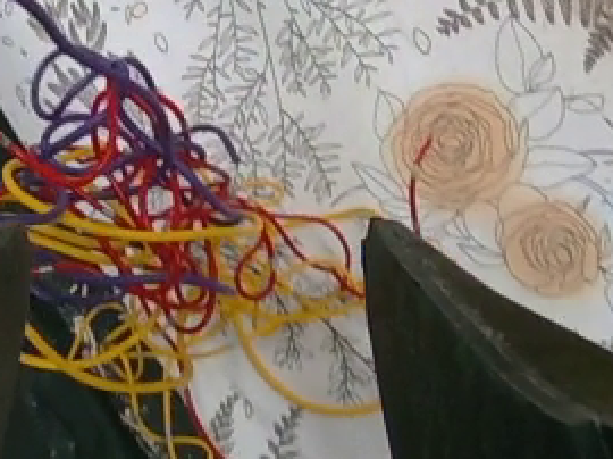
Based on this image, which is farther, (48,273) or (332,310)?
(48,273)

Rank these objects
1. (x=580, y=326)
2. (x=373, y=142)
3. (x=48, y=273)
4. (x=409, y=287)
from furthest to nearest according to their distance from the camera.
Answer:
(x=48, y=273)
(x=373, y=142)
(x=580, y=326)
(x=409, y=287)

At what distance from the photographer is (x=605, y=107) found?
0.270 metres

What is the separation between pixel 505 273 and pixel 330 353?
56mm

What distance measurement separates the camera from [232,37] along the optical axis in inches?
11.84

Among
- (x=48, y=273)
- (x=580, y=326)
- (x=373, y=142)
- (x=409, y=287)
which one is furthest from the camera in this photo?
(x=48, y=273)

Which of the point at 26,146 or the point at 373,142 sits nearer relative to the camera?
the point at 373,142

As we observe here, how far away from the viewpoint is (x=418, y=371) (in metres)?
0.114

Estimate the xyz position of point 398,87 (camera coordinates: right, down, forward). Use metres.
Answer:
(0.029, -0.045, 0.285)

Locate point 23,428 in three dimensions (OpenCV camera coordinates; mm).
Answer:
(-94, 66, 296)

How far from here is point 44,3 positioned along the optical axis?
0.320 metres

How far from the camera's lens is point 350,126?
28.6 cm

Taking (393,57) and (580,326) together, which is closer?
(580,326)

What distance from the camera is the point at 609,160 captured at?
0.877 feet

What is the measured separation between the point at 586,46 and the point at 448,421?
0.658 feet

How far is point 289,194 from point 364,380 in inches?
2.41

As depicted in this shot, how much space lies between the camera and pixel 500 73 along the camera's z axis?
0.914 feet

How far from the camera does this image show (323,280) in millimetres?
279

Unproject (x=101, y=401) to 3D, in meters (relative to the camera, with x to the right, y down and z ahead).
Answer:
(-0.068, 0.056, 0.295)

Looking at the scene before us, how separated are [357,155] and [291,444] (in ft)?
0.293

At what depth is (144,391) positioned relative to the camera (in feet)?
0.945

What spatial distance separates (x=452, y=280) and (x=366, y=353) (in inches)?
6.22
